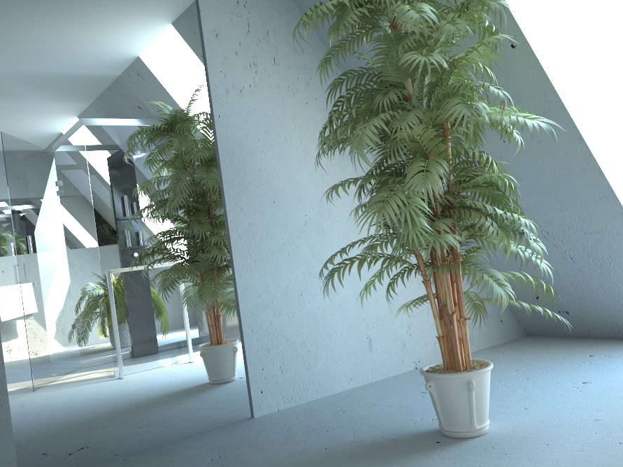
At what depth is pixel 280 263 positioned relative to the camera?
3.28 meters

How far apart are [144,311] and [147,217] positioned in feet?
1.45

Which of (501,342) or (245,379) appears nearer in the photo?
(245,379)

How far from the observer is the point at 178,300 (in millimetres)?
2952

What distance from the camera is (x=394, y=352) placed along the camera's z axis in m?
3.67

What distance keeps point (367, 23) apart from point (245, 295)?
4.74 ft

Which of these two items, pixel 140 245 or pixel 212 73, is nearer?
pixel 140 245

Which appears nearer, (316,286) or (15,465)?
(15,465)

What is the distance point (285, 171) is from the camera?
11.0ft

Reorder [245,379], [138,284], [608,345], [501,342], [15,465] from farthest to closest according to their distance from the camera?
[501,342], [608,345], [245,379], [138,284], [15,465]

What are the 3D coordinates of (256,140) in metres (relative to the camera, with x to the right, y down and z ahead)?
(-0.29, -0.49, 3.28)

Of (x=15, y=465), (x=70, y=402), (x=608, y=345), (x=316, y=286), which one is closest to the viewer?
(x=15, y=465)

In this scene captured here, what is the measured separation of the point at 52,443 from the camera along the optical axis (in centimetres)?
257

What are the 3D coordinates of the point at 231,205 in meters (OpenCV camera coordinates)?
(-0.41, -0.14, 3.15)

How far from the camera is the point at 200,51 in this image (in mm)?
3158

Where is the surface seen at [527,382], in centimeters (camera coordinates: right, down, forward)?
(108, 74, 311)

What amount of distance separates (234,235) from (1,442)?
1376mm

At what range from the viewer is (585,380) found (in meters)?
3.00

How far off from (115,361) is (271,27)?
1.94 meters

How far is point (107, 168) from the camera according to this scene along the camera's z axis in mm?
2819

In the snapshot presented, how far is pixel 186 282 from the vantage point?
9.79ft

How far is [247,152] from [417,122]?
3.64 ft

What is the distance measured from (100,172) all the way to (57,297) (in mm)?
591
